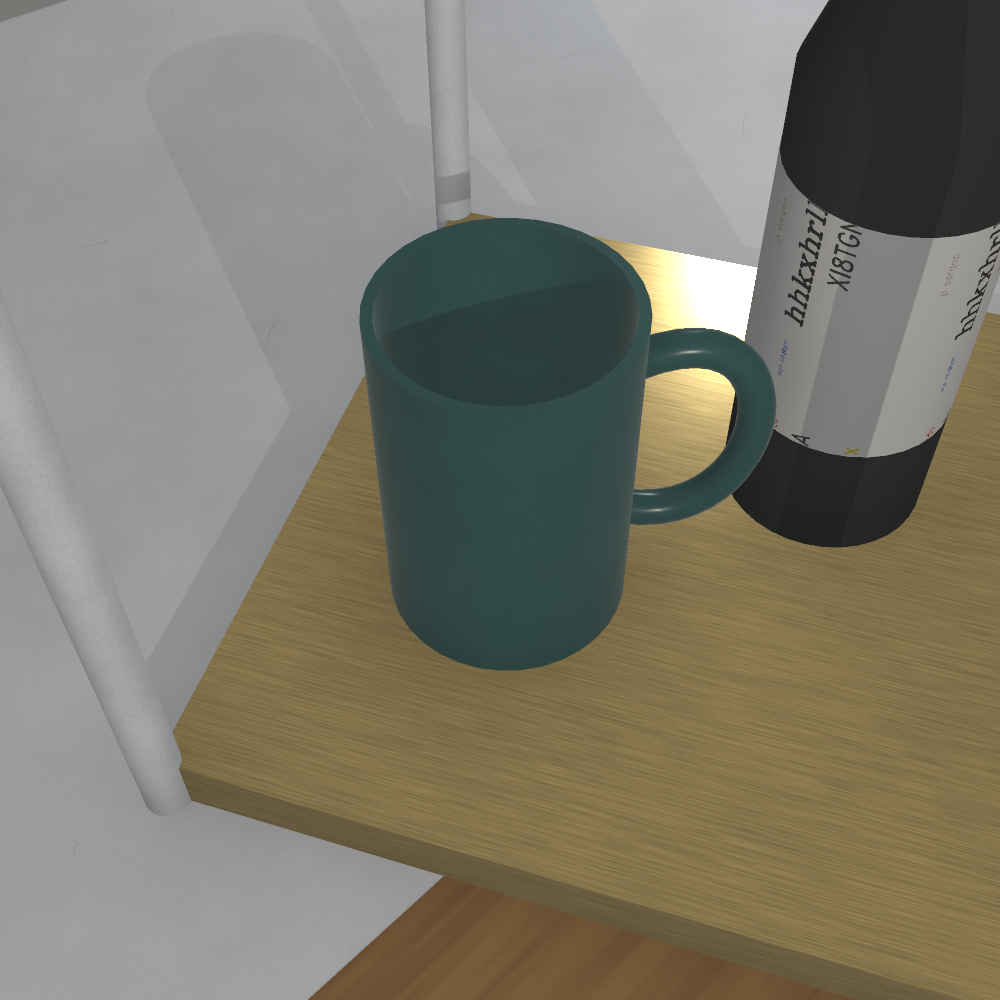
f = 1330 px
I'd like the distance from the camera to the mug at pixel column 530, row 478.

~11.9 inches

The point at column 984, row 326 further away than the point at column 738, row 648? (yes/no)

Yes

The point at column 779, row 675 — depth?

~14.3 inches

